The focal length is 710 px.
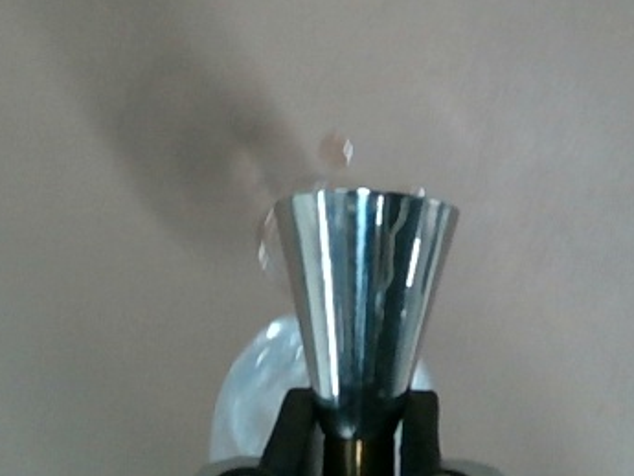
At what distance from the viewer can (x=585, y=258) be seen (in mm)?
380

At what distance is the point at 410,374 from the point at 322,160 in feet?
0.694

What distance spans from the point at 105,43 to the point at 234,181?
0.285ft

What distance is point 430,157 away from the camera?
35.5 cm

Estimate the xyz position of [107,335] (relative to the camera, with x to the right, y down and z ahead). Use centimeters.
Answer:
(-11.1, 5.1, 40.2)

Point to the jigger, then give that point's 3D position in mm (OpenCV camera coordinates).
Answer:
(362, 274), at (10, 8, 154)

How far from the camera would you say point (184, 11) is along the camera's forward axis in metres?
0.326

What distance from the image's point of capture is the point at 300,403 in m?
0.157

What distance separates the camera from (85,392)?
419mm

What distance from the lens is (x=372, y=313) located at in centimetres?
15.4

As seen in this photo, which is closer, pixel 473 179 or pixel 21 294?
pixel 473 179

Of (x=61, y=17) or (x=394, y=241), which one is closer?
(x=394, y=241)

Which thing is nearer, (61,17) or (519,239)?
(61,17)

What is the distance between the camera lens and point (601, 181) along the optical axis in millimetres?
359

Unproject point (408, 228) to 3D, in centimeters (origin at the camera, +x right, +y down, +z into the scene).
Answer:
(2.0, -0.2, 15.3)

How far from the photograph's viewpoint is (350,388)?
0.155 meters

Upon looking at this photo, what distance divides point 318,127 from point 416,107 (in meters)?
0.049

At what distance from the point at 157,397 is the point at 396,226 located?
0.302 metres

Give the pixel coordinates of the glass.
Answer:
(247, 386)
